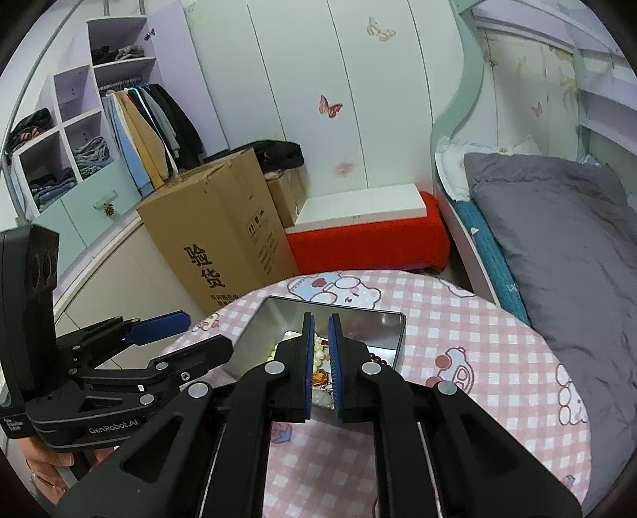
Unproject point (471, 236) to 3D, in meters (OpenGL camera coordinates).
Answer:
(0.563, 0.083, -0.770)

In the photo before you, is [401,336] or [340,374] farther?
[401,336]

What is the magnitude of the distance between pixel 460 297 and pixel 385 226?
0.835m

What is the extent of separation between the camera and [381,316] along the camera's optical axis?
0.673ft

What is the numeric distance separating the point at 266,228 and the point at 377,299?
742mm

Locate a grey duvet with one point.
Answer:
[557,247]

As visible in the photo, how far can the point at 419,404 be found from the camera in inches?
2.53

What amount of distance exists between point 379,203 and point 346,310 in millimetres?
1024

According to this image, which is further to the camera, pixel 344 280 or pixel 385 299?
pixel 344 280

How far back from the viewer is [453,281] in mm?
1104

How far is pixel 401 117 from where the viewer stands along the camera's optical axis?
104.0 centimetres

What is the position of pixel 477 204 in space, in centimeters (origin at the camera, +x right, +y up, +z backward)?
(65.3, 22.3, -83.5)

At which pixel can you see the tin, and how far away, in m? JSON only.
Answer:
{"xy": [382, 327], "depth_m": 0.214}

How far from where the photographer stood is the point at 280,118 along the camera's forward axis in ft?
3.759

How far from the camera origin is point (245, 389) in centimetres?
6.6

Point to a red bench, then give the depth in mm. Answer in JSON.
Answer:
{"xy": [366, 243], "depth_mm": 1124}

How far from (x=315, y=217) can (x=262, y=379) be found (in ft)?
3.779

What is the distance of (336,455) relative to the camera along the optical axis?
0.163 m

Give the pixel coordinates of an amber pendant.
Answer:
(321, 377)

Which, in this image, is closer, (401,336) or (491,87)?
(401,336)

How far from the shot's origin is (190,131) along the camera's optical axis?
3.478ft

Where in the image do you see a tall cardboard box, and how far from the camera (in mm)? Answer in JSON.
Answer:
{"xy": [223, 239], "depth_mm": 789}
